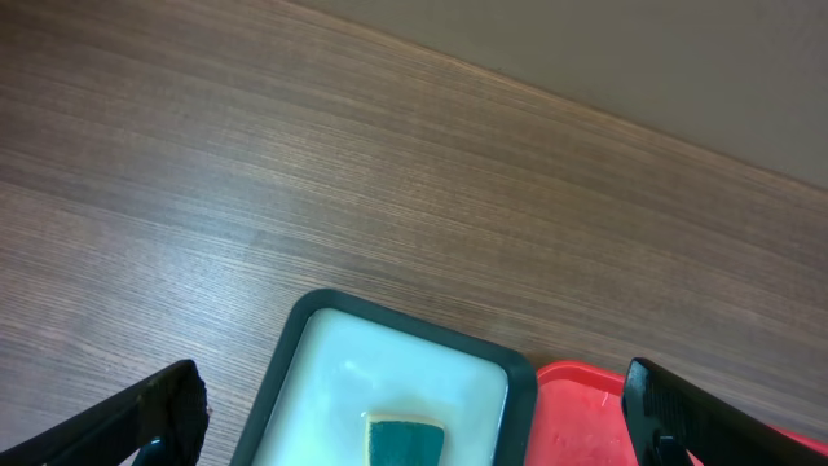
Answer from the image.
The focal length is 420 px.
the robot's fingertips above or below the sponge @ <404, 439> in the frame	Above.
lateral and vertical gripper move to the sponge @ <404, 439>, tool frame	Left: 0.7 centimeters; down: 18.2 centimeters.
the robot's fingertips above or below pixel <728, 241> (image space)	Below.
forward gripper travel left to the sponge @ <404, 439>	12.6 centimeters.
